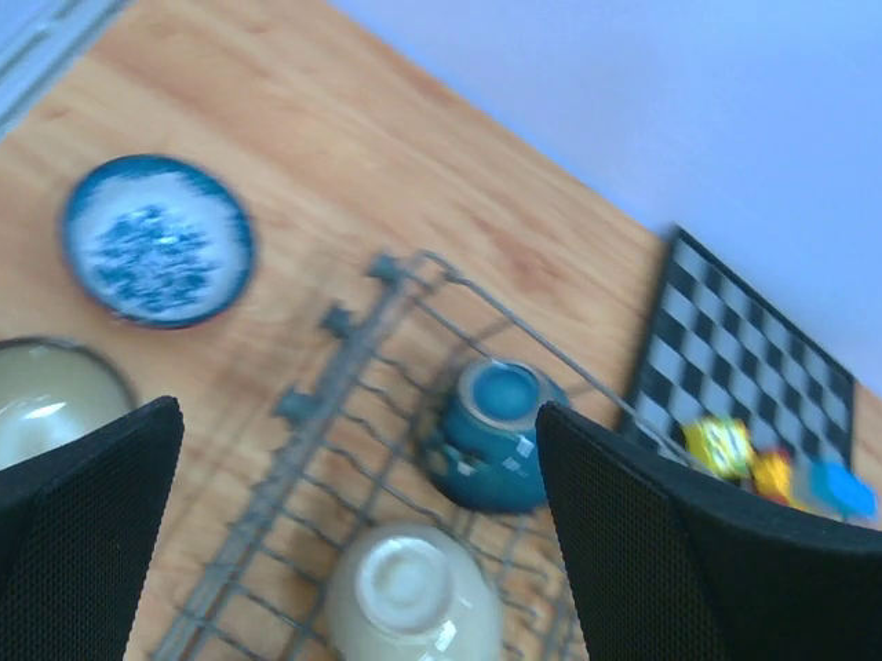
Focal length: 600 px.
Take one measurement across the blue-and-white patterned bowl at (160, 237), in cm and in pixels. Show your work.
Physical span ~ 11.8 cm
Opposite edges: (89, 173), (225, 308)
Span in the image = sqrt((225 - 89)**2 + (308 - 173)**2) = 192 px
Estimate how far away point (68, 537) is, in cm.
9.2
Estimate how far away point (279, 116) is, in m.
0.52
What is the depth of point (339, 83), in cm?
56.5
